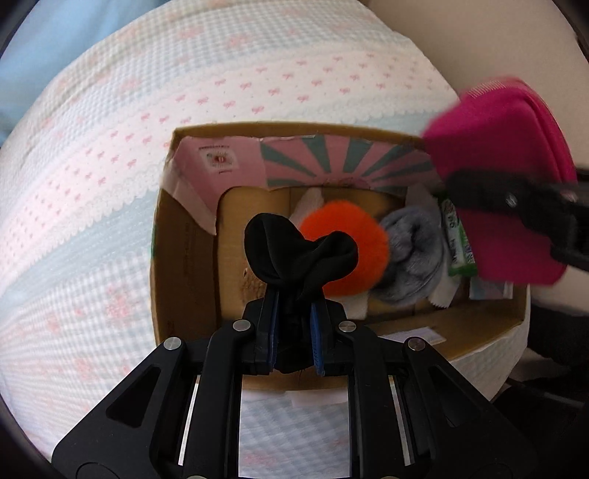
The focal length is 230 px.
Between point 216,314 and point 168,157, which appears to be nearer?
point 168,157

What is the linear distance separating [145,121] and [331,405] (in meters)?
0.442

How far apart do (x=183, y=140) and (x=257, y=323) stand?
0.138m

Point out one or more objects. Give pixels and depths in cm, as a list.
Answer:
- bunched black cloth [294,254]: 11.2 cm
- green packet [458,239]: 19.0 cm
- open cardboard box [184,236]: 16.6 cm
- quilted bedspread [110,166]: 23.6 cm
- grey fuzzy cloth [416,258]: 16.2 cm
- orange pompom [369,250]: 14.8 cm

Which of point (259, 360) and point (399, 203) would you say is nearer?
point (259, 360)

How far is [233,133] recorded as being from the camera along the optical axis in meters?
0.149

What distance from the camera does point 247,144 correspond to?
16.1 centimetres

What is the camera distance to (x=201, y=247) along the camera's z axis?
0.194 m

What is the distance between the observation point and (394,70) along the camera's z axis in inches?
12.20

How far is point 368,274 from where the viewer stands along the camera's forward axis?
148 mm

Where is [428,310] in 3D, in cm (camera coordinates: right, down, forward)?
(15.2, 9.3, 21.2)

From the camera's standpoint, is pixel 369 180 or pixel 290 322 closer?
pixel 290 322

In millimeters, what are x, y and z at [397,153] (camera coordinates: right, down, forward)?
(85, -61, 164)

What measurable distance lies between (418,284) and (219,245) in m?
0.186

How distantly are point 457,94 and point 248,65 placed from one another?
479 millimetres

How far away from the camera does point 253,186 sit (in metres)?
0.226

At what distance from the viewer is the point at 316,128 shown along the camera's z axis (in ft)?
0.480

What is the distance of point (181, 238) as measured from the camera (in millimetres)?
161
